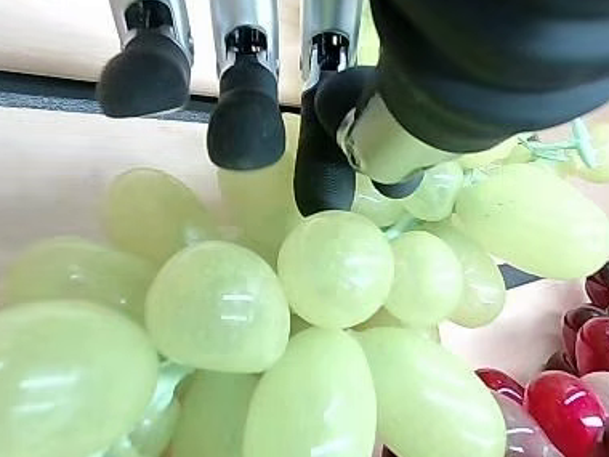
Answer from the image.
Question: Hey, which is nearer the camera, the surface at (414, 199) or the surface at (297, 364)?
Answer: the surface at (297, 364)

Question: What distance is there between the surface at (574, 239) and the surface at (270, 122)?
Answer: 8.3 centimeters

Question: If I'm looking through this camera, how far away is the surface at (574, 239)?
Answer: 12.7 centimeters

